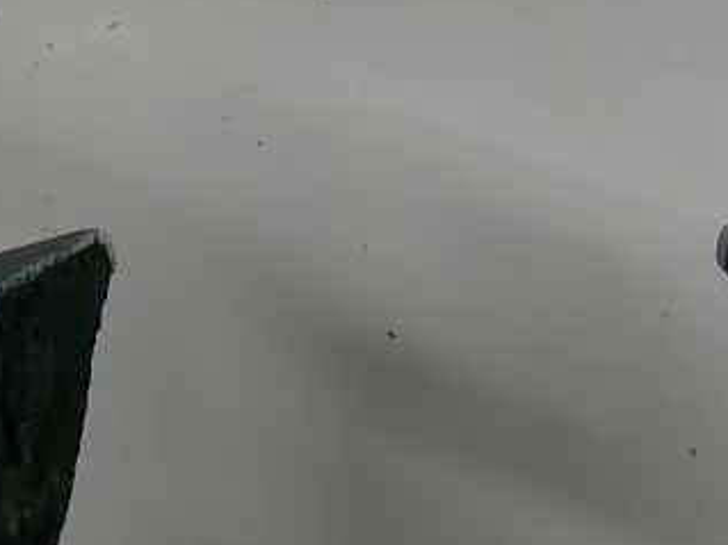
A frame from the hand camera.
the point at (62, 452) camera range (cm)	8.5
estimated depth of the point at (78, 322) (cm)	8.2
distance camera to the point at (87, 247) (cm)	9.0
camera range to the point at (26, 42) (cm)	21.5
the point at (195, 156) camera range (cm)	18.9
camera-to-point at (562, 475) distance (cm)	13.3
